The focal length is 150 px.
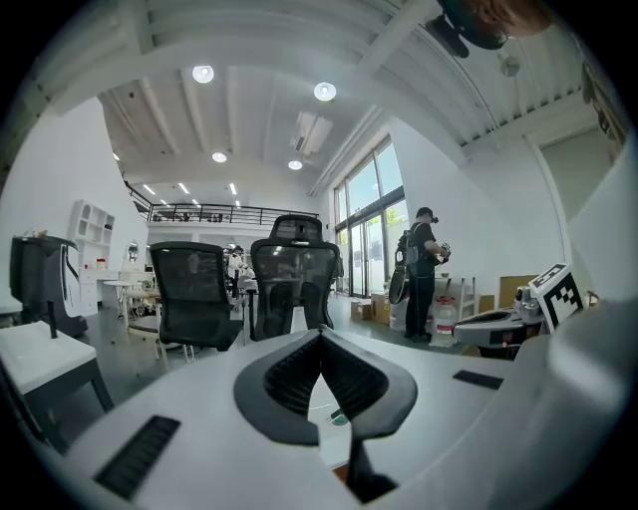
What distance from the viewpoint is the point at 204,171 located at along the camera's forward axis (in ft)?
14.910

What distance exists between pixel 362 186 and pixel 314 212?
2.657 m

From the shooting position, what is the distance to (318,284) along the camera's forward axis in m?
0.919

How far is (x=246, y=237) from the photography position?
555.4cm

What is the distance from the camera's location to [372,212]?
4.001 m

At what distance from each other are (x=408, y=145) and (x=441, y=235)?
78.98 inches

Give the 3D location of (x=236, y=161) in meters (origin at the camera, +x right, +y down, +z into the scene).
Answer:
(-3.201, -3.781, 4.954)

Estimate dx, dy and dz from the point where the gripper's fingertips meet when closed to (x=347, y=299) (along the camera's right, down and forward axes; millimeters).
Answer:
(905, 1252, 4404)

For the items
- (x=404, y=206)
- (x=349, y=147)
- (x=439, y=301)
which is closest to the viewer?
(x=439, y=301)

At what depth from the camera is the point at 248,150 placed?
4.799 meters

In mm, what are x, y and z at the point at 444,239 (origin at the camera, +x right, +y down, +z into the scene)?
(1970, -277, 1943)

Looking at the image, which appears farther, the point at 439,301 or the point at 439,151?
the point at 439,151

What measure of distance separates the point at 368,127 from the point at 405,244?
3790 millimetres

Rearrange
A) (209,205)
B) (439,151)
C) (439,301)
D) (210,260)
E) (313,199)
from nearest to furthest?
(210,260) < (439,301) < (439,151) < (209,205) < (313,199)

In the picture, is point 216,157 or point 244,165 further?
point 244,165

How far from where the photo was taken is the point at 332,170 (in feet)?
16.490

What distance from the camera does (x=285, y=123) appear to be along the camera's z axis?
378.2 centimetres

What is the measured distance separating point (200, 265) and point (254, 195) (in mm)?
5826

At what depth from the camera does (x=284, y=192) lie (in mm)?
5990

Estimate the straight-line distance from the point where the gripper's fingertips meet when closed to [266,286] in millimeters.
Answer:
775

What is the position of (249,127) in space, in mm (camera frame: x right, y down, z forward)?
(-2258, -4336, 3820)

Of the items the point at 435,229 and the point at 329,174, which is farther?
the point at 329,174

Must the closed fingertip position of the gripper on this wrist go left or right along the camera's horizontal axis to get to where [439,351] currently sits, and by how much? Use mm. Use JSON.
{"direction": "right", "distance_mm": 1246}

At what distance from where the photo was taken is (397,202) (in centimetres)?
322.8

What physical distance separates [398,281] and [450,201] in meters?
1.580

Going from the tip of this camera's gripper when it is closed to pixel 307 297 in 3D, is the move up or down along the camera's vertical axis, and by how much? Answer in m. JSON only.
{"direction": "down", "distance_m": 0.194}

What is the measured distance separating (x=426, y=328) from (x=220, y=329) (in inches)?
81.19
